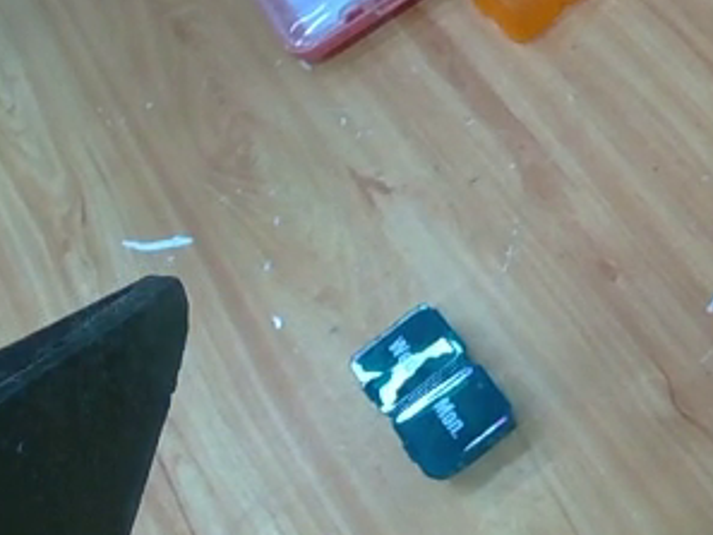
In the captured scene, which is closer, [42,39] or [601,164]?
[601,164]

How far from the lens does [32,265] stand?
452mm

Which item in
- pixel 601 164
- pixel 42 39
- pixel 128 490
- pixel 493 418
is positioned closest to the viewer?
pixel 128 490

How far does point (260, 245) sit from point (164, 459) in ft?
0.314

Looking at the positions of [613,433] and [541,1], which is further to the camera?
[541,1]

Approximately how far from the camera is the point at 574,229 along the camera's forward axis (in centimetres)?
38.1

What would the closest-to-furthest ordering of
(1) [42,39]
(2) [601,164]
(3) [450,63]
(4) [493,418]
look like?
(4) [493,418] < (2) [601,164] < (3) [450,63] < (1) [42,39]

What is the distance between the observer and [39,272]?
450 millimetres

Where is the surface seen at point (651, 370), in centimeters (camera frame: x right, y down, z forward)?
(11.4, 4.0, 35.4)

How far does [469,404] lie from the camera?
0.348 metres

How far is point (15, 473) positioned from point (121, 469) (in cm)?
2.9

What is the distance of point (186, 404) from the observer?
40.7 cm

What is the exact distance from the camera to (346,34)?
433mm

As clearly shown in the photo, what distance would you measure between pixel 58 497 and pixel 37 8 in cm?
44.0

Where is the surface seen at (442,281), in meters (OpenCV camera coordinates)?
(0.037, 0.006, 0.391)

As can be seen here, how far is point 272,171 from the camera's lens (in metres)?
0.432

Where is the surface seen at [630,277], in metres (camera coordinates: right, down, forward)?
(0.110, 0.004, 0.368)

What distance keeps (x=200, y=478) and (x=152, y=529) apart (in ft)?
0.085

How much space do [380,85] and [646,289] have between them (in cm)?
15.5

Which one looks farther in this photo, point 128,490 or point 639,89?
point 639,89

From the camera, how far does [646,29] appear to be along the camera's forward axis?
401 mm

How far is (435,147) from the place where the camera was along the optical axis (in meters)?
0.412
